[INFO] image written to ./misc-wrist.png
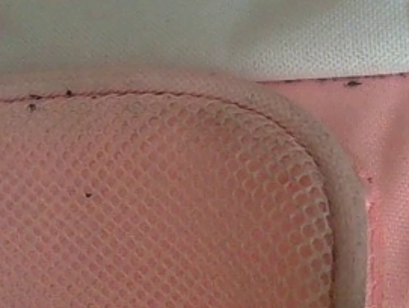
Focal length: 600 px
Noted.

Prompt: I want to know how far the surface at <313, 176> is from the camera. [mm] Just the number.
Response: 85

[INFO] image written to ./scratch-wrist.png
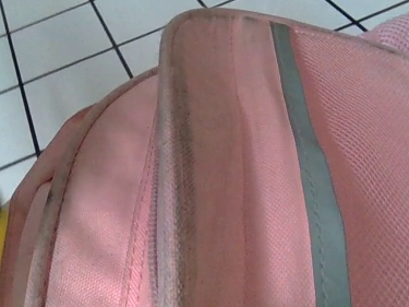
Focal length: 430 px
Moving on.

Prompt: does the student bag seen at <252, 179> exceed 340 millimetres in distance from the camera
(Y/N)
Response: N

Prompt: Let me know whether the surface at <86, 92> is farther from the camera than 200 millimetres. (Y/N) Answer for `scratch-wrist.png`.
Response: Y

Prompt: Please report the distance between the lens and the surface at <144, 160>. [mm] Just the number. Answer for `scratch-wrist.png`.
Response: 155

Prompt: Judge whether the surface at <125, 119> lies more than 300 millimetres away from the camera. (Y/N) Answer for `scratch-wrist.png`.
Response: N

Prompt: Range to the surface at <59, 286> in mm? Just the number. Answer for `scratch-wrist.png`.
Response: 125

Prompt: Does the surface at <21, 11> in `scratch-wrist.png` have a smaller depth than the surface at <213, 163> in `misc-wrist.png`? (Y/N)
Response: N

